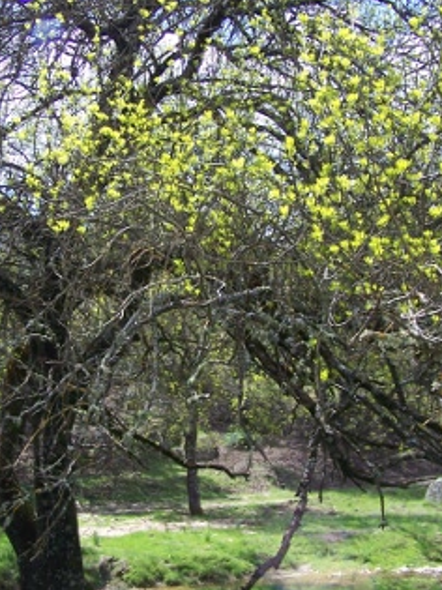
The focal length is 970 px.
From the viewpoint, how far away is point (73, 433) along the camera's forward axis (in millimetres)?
9702

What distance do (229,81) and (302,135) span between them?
160 centimetres

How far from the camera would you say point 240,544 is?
20091 mm

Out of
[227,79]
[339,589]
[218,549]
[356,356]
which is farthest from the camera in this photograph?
[218,549]

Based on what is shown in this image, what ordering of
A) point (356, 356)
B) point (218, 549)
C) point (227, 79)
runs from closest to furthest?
point (356, 356) < point (227, 79) < point (218, 549)

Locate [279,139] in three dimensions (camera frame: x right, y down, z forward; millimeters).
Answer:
(540, -1432, 9027)

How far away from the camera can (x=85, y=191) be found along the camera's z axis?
8417mm

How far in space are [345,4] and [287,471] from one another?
26.6 meters

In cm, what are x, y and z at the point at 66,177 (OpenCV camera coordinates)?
(-137, -105, 858)

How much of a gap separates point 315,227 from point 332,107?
827mm

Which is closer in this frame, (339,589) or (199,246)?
(199,246)

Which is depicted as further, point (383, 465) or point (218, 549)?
point (218, 549)

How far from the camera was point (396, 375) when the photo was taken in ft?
22.3

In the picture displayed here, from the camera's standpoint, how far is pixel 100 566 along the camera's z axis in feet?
55.4

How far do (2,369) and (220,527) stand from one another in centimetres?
1310

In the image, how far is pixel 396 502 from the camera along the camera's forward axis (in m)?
28.1

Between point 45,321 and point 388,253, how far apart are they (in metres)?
4.99

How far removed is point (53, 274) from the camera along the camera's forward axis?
9353 mm

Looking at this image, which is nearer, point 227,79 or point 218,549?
point 227,79

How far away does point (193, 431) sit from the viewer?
11.8m

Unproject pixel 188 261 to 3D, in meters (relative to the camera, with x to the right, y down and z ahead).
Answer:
(-0.26, -0.26, 7.62)

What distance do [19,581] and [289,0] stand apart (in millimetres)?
7577

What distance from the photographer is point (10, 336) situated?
439 inches
